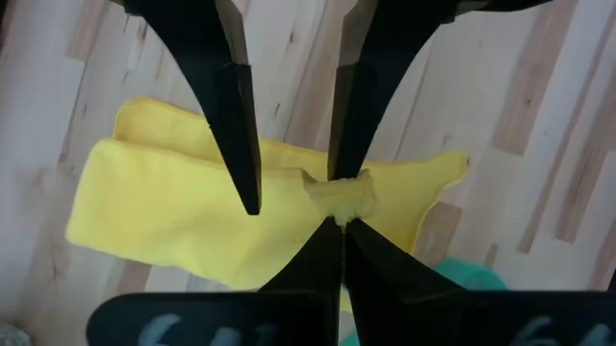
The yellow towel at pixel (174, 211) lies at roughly 33.1 cm from the camera.
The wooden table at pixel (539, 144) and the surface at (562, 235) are 10.6 cm apart.
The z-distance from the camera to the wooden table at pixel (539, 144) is 33.8 cm.
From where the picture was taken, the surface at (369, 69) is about 9.0 cm away.
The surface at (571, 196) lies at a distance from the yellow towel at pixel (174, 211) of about 43.4 cm.
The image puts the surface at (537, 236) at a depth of 34.4 cm.
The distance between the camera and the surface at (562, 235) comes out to 34.4 cm.
